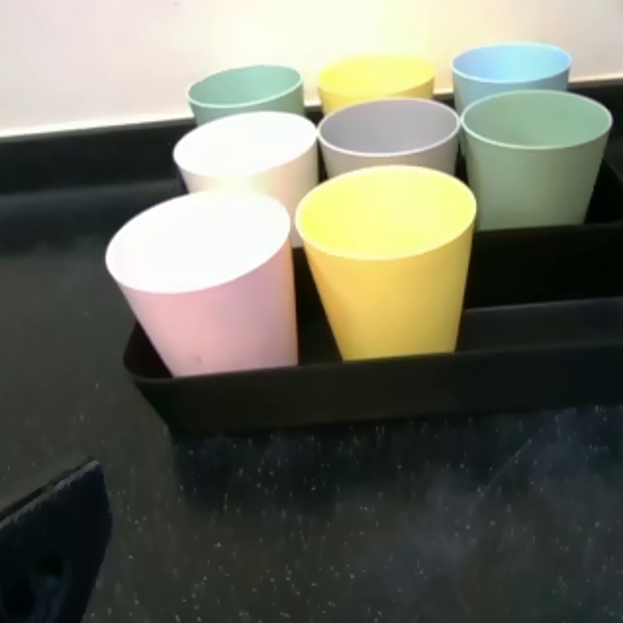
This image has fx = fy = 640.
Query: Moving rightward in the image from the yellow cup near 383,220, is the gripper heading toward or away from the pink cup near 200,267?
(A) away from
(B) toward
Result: (A)
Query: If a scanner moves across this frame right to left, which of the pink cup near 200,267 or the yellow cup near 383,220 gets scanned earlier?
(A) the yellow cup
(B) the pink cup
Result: (A)
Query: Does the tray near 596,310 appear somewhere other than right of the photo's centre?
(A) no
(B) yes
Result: (A)
